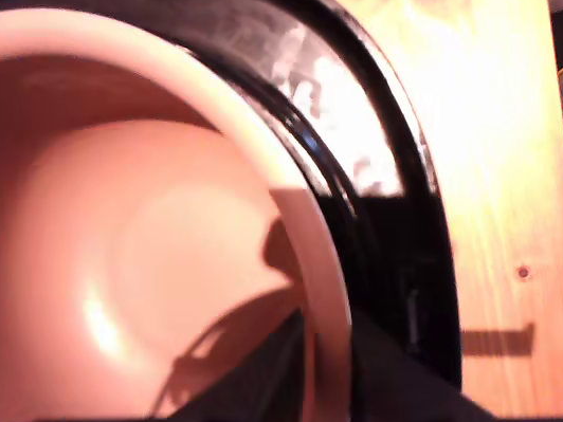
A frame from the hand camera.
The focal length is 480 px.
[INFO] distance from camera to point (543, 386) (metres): 0.31
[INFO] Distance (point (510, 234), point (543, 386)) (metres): 0.10
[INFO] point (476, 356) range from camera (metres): 0.31
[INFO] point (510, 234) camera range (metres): 0.31
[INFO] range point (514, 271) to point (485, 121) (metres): 0.10
